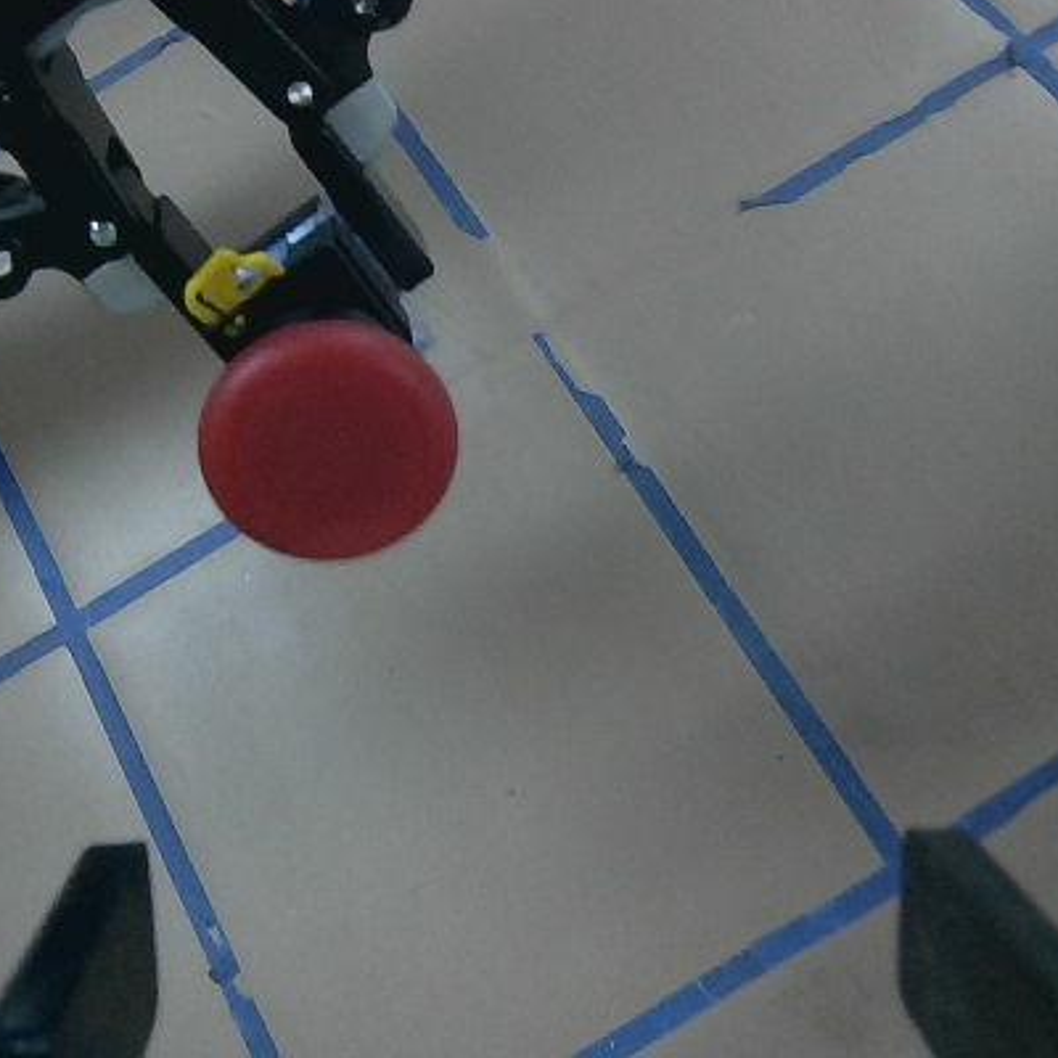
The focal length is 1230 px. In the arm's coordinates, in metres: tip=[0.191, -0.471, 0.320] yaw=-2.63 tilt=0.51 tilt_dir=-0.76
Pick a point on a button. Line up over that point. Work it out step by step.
Button: at (326, 440)
Where the gripper would land: (615, 888)
Error right in the image: about -0.039 m
Error up in the image: about 0.080 m
Image right, in the arm's axes = (cos(yaw), sin(yaw)) = (cos(-2.63), sin(-2.63)) = (-0.872, -0.490)
Image up, in the arm's axes = (-sin(yaw), cos(yaw)) = (0.490, -0.872)
Move = error right * image right + error up * image up = -0.039 * (-0.872, -0.490) + 0.080 * (0.490, -0.872) = (0.073, -0.051) m
New position = tip + move = (0.191, -0.471) + (0.073, -0.051) = (0.264, -0.522) m
Distance to move = sqrt(0.073^2 + (-0.051)^2) = 0.089 m
Lined up before moving (within 0.02 m)? 0.089 >= 0.02, so no
